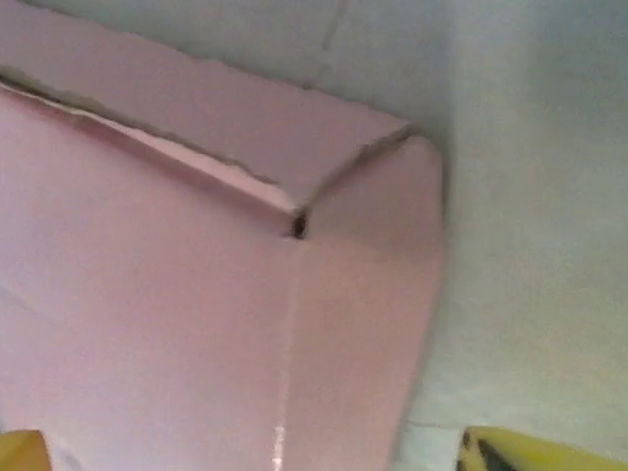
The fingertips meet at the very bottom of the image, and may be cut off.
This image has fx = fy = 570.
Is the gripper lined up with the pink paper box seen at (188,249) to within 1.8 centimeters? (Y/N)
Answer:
N
